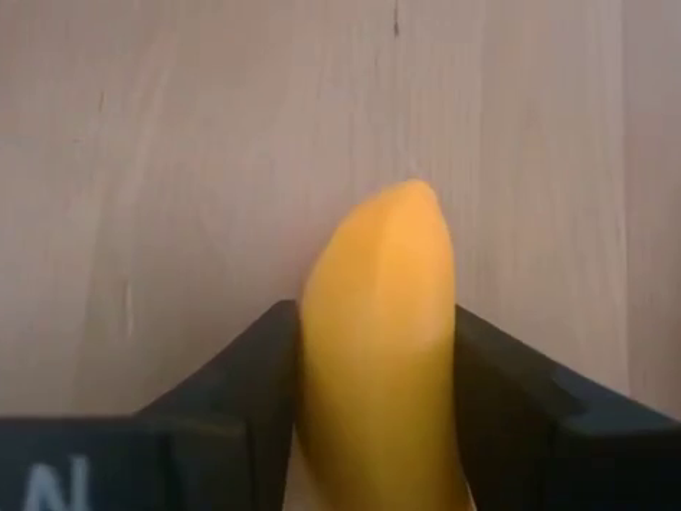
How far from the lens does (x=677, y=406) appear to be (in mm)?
132

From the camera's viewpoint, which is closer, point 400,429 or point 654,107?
point 400,429

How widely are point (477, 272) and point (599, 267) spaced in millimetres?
38

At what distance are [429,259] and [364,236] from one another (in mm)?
13

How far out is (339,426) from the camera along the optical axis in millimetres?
83

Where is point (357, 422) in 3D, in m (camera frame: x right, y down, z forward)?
(0.003, 0.029, 0.081)

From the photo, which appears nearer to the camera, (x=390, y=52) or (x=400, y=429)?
(x=400, y=429)

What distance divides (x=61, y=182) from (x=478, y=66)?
10.8cm

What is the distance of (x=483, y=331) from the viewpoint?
0.285ft

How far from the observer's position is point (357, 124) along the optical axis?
116mm

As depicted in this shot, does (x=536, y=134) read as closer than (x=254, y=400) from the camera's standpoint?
No

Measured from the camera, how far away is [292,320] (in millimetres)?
90

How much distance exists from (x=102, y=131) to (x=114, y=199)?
1.5cm

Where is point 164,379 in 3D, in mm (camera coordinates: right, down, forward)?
(-37, 26, 97)

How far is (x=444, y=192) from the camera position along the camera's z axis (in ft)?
0.40

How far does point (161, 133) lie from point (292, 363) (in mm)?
59

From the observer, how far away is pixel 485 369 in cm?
7.5

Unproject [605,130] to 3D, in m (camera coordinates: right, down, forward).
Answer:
(0.076, -0.036, 0.137)

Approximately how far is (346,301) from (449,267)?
0.02 m

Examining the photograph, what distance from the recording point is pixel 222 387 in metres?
0.06

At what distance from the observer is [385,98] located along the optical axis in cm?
11.9

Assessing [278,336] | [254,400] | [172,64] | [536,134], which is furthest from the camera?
[536,134]

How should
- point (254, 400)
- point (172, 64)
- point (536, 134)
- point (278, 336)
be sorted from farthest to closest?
1. point (536, 134)
2. point (172, 64)
3. point (278, 336)
4. point (254, 400)
